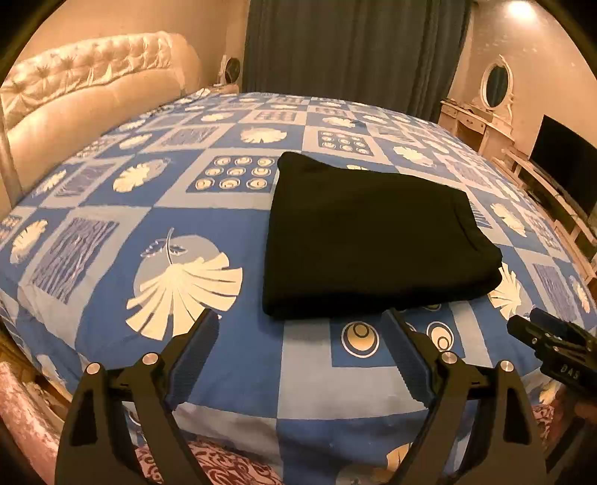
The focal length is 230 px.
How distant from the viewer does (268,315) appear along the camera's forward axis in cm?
19.4

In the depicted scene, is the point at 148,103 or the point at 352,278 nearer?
the point at 352,278

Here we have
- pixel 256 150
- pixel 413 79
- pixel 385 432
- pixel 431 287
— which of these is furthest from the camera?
pixel 413 79

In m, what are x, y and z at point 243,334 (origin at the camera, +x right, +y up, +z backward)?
(-0.048, -0.072, -0.178)

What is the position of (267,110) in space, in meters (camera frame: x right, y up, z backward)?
(-0.135, 0.571, -0.813)

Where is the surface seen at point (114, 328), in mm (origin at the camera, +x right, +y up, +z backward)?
(-179, -76, -155)

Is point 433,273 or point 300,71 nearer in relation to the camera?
point 433,273

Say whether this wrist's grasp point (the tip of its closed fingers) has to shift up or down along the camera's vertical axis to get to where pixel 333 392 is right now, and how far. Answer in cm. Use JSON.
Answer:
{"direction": "down", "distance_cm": 7.6}

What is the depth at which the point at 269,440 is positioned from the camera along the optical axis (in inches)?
4.68

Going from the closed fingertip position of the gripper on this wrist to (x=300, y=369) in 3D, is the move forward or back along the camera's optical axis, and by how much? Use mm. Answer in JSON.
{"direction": "forward", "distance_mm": 30}

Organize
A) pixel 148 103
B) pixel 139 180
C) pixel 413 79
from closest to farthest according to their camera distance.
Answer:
pixel 139 180 → pixel 148 103 → pixel 413 79

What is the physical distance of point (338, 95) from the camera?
2387 millimetres

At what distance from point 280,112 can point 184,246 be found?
0.779 m

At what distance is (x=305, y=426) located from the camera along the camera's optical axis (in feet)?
0.421

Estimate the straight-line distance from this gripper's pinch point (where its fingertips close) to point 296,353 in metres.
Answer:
0.065

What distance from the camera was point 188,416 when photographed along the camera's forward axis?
12.0 cm

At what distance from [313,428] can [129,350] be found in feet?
0.544

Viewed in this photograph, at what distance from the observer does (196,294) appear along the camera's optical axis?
0.658 feet

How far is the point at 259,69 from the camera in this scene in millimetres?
2197

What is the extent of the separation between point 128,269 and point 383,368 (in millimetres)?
282

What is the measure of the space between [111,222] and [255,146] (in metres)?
0.355

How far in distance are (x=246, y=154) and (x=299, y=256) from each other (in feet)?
1.148

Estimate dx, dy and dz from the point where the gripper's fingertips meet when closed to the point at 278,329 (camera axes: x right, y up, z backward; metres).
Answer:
(-0.018, -0.034, -0.055)

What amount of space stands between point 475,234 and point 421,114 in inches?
125.84

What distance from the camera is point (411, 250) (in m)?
0.206

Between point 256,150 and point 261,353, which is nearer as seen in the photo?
point 261,353

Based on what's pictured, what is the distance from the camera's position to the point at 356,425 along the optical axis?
130 millimetres
